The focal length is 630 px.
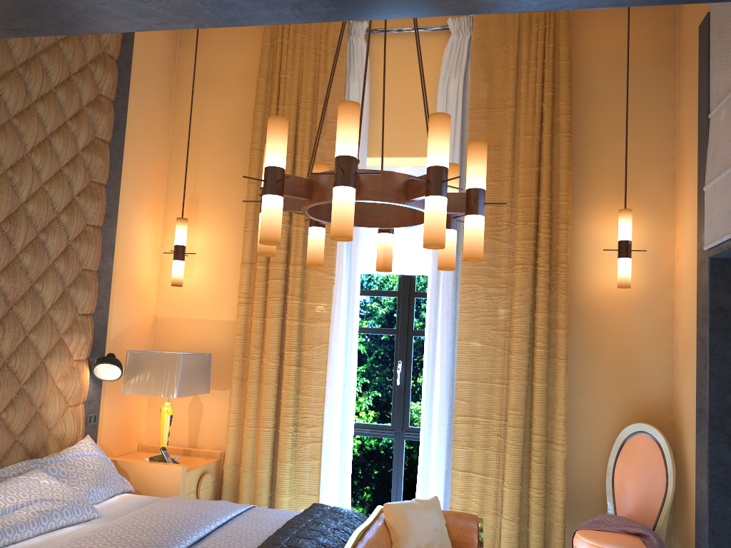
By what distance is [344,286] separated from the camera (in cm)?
470

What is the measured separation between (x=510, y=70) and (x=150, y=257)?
309cm

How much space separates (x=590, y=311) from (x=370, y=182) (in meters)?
2.51

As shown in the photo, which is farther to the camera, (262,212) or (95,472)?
(95,472)

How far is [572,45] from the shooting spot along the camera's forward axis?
4675 mm

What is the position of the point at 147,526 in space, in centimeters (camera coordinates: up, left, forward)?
(-117, 106, 309)

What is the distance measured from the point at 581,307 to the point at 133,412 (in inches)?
135

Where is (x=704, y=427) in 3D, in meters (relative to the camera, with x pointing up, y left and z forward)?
(-0.79, -1.91, 3.55)

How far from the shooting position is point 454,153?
15.2 feet

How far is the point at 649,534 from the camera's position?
3730 mm

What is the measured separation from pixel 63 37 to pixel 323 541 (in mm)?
3290

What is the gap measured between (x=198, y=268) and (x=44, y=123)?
5.54 feet

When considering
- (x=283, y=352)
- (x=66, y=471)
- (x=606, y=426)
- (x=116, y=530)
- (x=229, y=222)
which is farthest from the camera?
(x=229, y=222)

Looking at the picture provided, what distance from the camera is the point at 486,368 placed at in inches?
174

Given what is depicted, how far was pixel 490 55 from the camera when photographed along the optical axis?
4.64 metres

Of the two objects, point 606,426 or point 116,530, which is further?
point 606,426

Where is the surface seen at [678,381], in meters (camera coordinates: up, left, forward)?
(-0.63, -2.09, 4.22)

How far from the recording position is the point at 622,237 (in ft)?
13.9

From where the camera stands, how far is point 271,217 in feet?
8.46

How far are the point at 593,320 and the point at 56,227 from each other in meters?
3.57

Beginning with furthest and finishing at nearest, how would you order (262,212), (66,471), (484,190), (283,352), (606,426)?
1. (283,352)
2. (606,426)
3. (66,471)
4. (484,190)
5. (262,212)

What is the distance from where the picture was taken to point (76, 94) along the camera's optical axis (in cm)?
393
